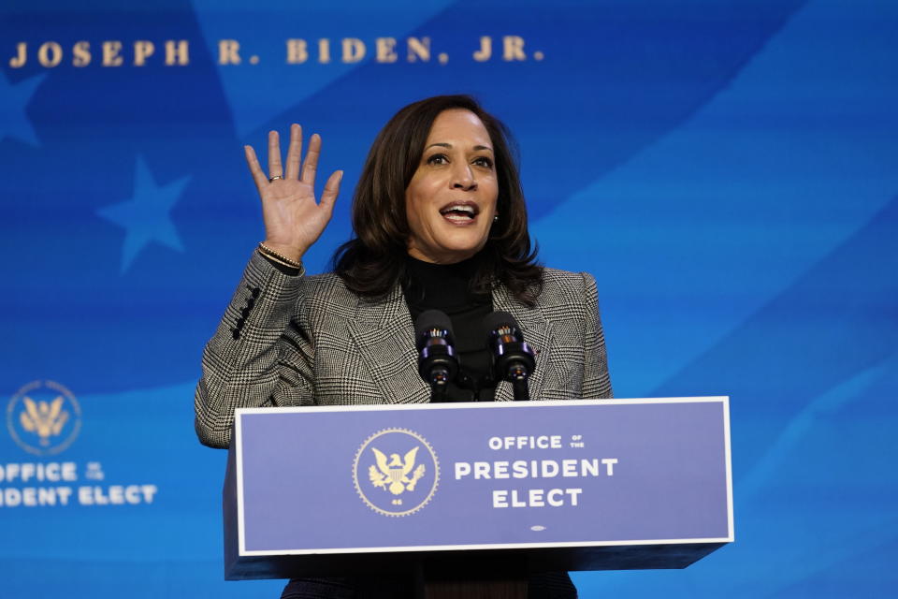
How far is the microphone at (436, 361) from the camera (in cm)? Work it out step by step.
Opposite edges: (433, 310), (442, 402)
Actual size across the line of sight ≈ 11.4 cm
Size in pixels = √((442 - 433)² + (402 - 310)²) = 92 px
Focal length ≈ 6900 px
Distance = focal length × actual size / size in pixels = 6900 × 11.4 / 92 = 855.0 cm
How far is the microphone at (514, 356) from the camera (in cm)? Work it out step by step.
Opposite edges: (508, 313), (516, 400)
Actual size across the line of sight ≈ 10.9 cm
Size in pixels = √((516 - 508)² + (400 - 313)²) = 87 px
Distance = focal length × actual size / size in pixels = 6900 × 10.9 / 87 = 864.5 cm
